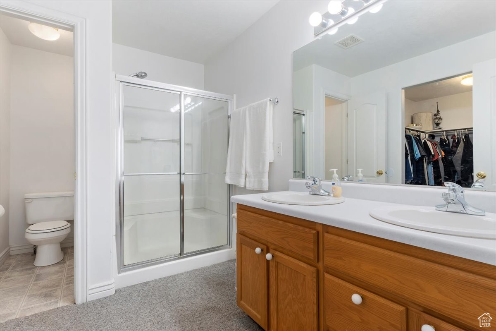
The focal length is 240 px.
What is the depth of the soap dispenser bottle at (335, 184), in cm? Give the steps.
Edge pixels: (335, 168), (337, 197)
True size ≈ 17.7 cm
Size in the image = √((337 − 335)² + (197 − 168)²) = 29 px
Depth = focal length × true size ÷ size in the image = 240 × 17.7 ÷ 29 = 146.5 cm
